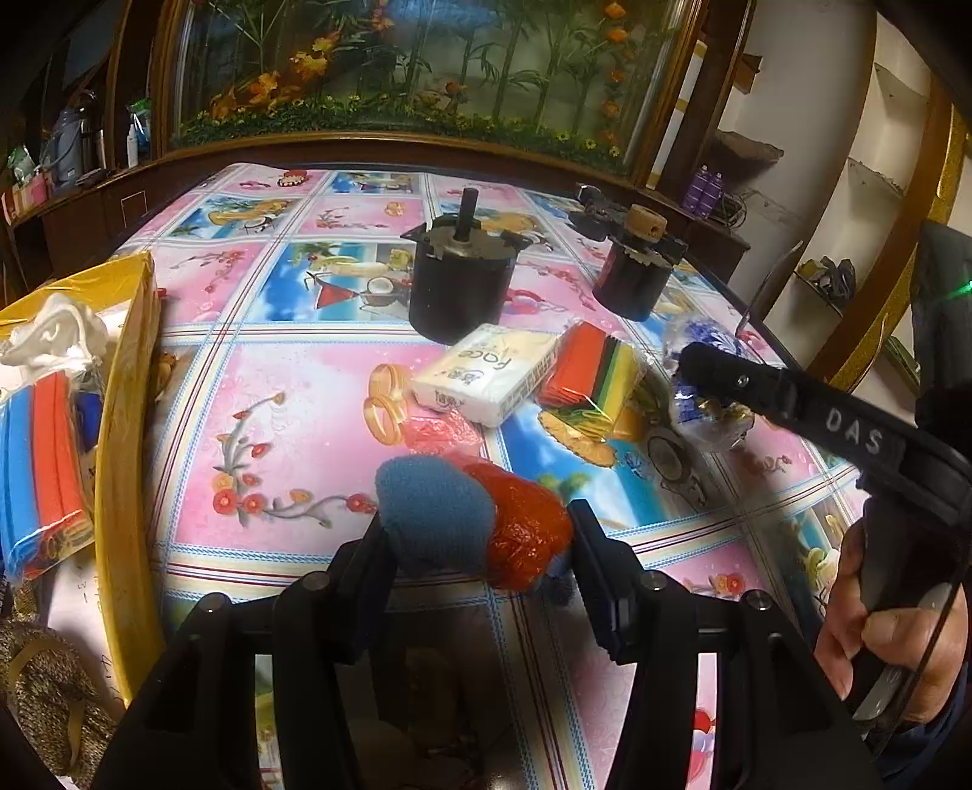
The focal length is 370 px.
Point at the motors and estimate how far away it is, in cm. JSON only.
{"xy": [457, 286], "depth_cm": 19.4}
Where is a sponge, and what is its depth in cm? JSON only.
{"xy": [434, 510], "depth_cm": 9.7}
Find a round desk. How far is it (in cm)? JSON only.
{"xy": [315, 389], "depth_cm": 17.7}
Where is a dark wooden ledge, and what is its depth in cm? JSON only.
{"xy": [389, 147], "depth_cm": 96.2}
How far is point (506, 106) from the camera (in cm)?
100.3
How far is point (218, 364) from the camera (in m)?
0.17
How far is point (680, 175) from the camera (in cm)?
121.3
